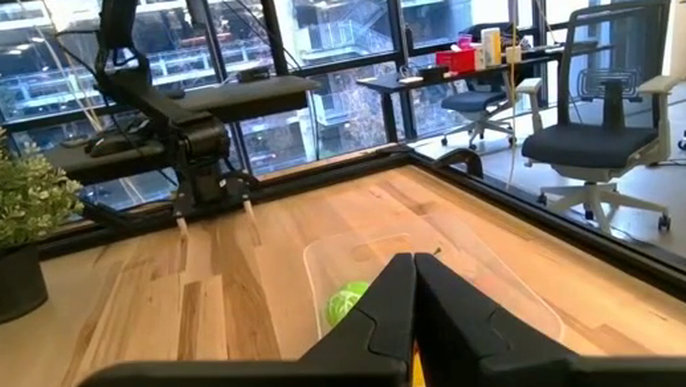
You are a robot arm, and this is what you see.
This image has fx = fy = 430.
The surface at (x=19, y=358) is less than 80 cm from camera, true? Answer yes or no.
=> yes
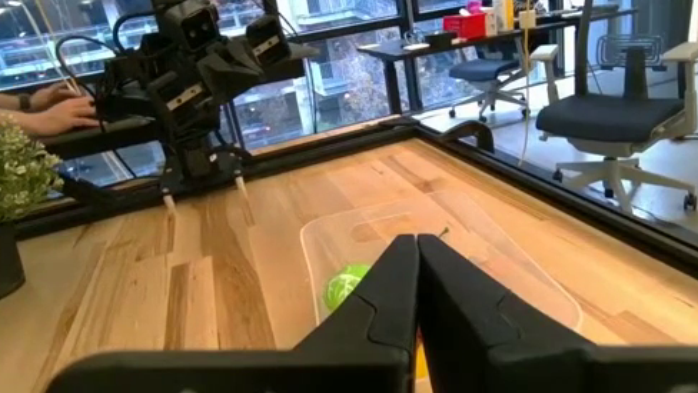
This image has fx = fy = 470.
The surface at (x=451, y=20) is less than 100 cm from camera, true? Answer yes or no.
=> no
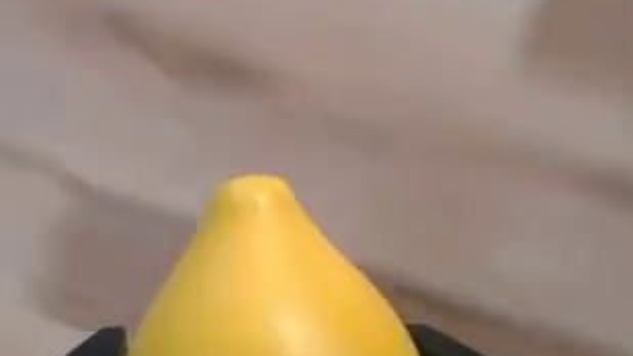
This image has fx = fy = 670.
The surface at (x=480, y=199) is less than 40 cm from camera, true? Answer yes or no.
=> yes
